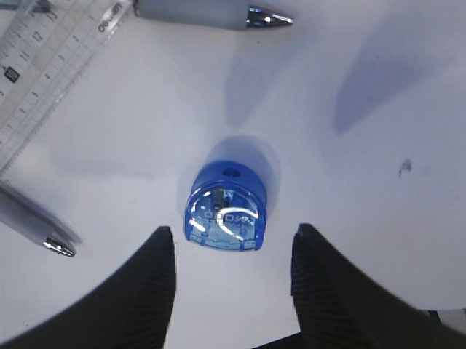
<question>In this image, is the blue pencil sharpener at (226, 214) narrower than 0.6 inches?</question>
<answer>Nope.</answer>
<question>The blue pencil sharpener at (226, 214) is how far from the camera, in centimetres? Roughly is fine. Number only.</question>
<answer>15</answer>
